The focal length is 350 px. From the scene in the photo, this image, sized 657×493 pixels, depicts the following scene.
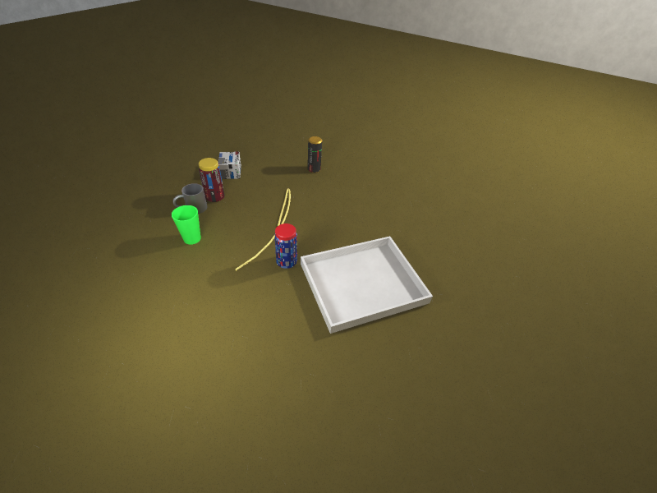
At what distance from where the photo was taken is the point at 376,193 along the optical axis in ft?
4.329

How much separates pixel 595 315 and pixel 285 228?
906 mm

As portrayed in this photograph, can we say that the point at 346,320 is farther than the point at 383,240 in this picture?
No

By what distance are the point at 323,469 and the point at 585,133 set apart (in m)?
2.038

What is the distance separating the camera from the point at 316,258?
3.413 ft

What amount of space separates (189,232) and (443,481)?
34.75 inches

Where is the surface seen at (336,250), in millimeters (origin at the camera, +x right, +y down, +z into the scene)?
(24, 11, 1047)

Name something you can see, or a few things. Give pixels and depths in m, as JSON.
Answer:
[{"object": "can", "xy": [314, 154], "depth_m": 1.326}, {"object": "cup", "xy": [188, 226], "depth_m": 1.010}, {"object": "jar", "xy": [211, 179], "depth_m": 1.149}]

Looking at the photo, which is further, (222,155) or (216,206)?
(222,155)

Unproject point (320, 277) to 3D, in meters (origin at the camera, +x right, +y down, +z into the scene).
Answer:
(-0.023, 0.089, 1.007)

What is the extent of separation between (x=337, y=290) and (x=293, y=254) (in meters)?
0.162

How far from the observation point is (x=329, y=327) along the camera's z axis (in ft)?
2.868

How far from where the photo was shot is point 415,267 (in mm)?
1062

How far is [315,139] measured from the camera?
1.312 meters

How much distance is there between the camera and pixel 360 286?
3.257 ft

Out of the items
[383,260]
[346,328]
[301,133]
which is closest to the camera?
[346,328]

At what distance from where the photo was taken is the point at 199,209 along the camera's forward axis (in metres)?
1.162

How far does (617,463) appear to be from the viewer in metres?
0.713
